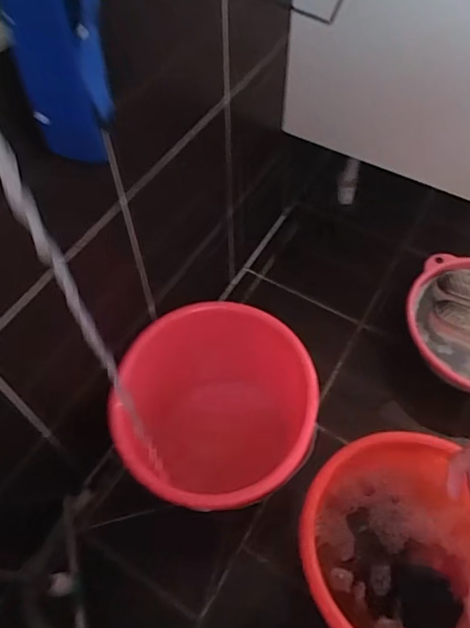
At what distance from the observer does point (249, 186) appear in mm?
1349

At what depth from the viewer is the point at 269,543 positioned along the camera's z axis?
1.072 meters

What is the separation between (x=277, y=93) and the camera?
1072mm

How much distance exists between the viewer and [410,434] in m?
0.882

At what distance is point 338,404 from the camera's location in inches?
49.79

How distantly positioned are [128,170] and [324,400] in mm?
725

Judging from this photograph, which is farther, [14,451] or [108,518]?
[108,518]

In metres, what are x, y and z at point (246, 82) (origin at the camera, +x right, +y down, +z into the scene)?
(0.022, -0.458, 0.973)

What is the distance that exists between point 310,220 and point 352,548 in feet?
3.033

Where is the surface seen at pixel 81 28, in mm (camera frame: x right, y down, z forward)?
(-155, -288, 493)

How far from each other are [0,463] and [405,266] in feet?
4.114

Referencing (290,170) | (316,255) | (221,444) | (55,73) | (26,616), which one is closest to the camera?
(55,73)

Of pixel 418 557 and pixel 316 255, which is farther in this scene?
pixel 316 255

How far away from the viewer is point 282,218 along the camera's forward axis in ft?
4.899

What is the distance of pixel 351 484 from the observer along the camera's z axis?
3.123ft

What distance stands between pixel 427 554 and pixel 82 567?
645 millimetres

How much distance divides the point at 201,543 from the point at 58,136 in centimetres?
90.9

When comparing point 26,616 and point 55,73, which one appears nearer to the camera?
point 55,73

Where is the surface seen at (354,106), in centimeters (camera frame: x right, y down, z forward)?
(24.9, -43.4, 103.3)

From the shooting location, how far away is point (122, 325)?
0.951 meters

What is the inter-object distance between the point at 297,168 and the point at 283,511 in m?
0.871

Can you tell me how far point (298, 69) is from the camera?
3.268ft

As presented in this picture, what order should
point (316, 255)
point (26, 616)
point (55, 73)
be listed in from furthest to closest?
point (316, 255) > point (26, 616) > point (55, 73)
